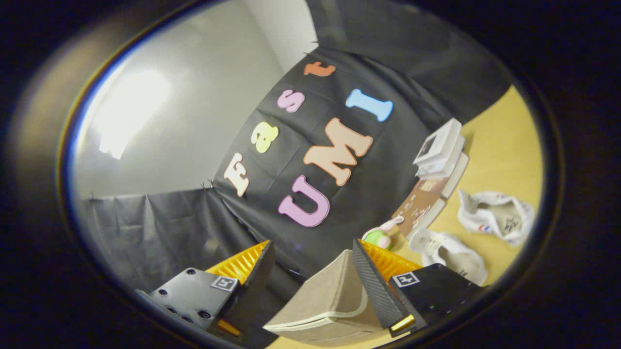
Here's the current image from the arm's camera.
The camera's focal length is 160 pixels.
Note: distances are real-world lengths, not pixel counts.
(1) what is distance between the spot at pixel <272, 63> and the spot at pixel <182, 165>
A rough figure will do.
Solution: distance from the spot at pixel <272, 63> to the spot at pixel <182, 165> is roughly 1642mm
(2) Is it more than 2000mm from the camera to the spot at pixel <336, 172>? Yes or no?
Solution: no
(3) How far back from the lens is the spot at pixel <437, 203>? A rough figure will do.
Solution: The distance between the camera and the spot at pixel <437, 203> comes out to 356mm.
